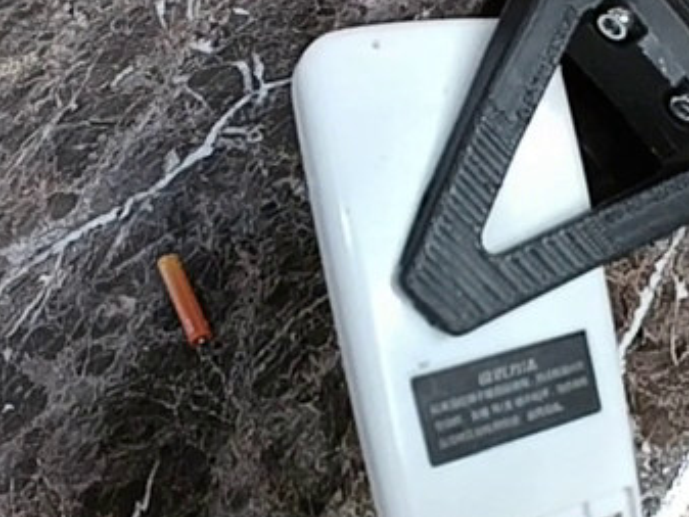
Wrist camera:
Compute the depth of the point at <7, 135> in camera coordinates. 352mm
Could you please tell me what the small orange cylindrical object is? It looks like a small battery.
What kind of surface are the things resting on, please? A dark marble-patterned surface with white veins
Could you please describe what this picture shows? A black gripper is positioned over a white device with a dark printed label, and a small orange cylinder lies nearby on a dark, veined surface.
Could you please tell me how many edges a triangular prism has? Nine edges
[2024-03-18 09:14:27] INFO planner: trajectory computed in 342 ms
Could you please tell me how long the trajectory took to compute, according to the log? 342 ms
